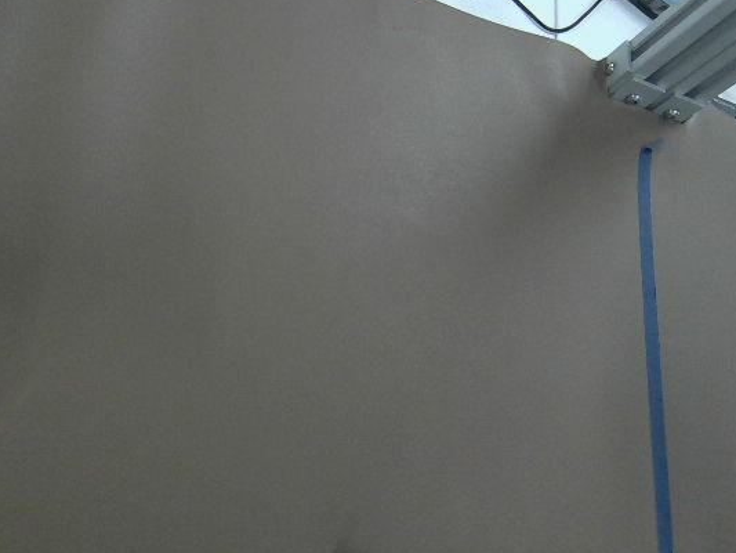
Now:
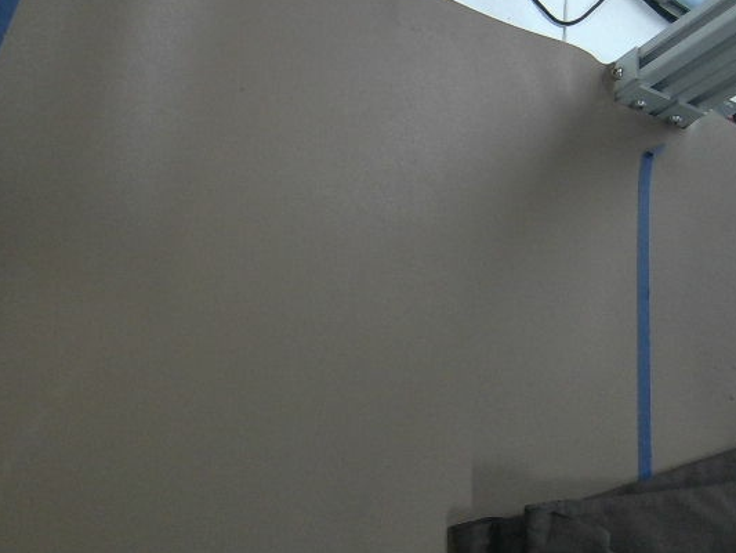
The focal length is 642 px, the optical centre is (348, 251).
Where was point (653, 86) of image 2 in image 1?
[647, 78]
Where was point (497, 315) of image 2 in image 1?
[493, 319]
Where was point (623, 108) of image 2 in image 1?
[618, 104]
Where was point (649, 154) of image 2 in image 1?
[648, 150]
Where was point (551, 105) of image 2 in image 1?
[542, 102]
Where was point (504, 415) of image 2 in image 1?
[504, 425]
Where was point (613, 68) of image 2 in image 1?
[605, 63]
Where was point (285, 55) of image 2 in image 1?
[260, 56]
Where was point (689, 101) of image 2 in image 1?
[686, 93]
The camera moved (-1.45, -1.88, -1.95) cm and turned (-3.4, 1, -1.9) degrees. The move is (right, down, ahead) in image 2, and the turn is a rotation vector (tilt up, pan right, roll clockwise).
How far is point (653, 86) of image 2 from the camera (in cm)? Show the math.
In image 1: (647, 78)
Lens distortion: small
With the camera's turn undone = (647, 78) rotated by (3.4, -1, 1.9) degrees = (645, 48)
Shift in y = 48 − 86 = -38 px
Pixels from centre = 48 − 251 = -203 px
Depth = (focal length × move down − pixels from centre × move ahead) / shift = (642 × (-1.88) − (-203) × (-1.95)) / (-38) = (-1206.96 − 395.85) / (-38) = -1602.81 / (-38) = 42.2 cm
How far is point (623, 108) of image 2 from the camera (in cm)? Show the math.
In image 1: (618, 104)
Lens distortion: small
With the camera's turn undone = (618, 104) rotated by (3.4, -1, 1.9) degrees = (614, 74)
Shift in y = 74 − 108 = -34 px
Pixels from centre = 74 − 251 = -177 px
Depth = (focal length × move down − pixels from centre × move ahead) / shift = (642 × (-1.88) − (-177) × (-1.95)) / (-34) = (-1206.96 − 345.15) / (-34) = -1552.11 / (-34) = 45.7 cm
